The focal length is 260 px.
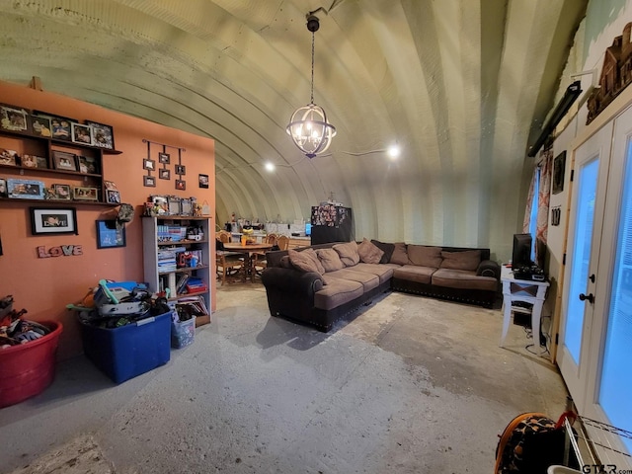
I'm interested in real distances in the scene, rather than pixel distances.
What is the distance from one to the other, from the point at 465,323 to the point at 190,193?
415 cm

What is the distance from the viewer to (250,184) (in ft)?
26.3

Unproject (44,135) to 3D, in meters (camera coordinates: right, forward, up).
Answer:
(-2.40, 2.26, 0.90)

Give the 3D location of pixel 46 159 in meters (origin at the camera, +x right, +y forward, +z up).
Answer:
(-2.43, 2.30, 0.70)

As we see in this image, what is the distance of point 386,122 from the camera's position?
14.7ft

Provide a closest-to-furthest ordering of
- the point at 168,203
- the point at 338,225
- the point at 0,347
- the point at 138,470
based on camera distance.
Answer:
1. the point at 138,470
2. the point at 0,347
3. the point at 168,203
4. the point at 338,225

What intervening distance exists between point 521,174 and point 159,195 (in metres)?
5.64

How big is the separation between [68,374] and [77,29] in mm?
3938

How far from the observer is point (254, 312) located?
12.5ft

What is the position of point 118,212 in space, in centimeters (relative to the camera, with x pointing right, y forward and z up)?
(-210, 272, 26)

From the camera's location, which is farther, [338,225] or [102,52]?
[338,225]

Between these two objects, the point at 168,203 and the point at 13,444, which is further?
the point at 168,203

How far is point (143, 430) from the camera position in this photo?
1689mm

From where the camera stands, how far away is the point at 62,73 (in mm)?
4090

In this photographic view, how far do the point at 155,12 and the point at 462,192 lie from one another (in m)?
5.27

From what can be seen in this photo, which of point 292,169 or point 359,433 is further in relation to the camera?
point 292,169

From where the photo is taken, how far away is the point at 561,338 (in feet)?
7.86

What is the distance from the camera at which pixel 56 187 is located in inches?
92.3

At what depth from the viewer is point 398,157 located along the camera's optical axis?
4.97m

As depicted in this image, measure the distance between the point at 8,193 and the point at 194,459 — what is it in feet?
8.35

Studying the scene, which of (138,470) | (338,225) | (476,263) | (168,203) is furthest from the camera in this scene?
(338,225)

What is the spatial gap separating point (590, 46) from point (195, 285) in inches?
185

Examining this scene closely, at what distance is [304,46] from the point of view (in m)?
3.46
